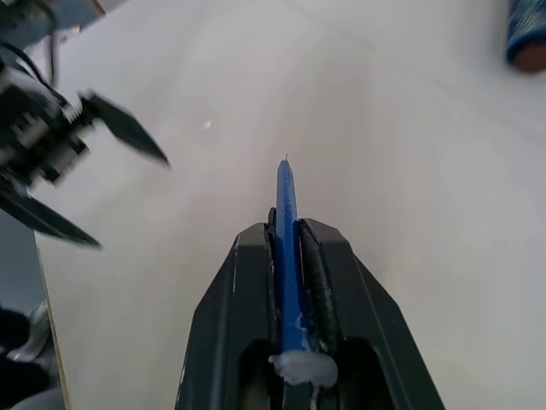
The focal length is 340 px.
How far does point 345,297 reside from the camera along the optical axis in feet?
0.207

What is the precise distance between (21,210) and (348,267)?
191mm

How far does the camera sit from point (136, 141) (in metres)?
0.222

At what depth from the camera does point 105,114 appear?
0.706 feet

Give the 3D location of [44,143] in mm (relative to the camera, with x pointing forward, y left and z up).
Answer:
(193, 129, 36)

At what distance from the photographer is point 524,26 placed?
257mm

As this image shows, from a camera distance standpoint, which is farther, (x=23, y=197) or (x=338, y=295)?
(x=23, y=197)

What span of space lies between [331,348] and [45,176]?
20.4cm

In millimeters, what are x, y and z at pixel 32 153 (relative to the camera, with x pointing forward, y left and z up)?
(189, 133, 29)

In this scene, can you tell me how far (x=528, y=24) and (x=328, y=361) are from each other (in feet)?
1.049

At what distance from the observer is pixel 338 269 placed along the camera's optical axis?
0.223 ft

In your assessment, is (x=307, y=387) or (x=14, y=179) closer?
(x=307, y=387)

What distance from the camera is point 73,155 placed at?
20.9 centimetres

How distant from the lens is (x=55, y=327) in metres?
0.276

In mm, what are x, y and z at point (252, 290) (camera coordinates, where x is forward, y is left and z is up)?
(64, 3, -16)

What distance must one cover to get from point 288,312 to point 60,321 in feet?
0.953

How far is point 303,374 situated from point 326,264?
0.021m

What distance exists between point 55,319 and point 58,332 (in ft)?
0.040

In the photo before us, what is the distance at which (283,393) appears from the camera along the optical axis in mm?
57

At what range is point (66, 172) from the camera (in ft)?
0.679

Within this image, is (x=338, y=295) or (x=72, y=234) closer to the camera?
(x=338, y=295)
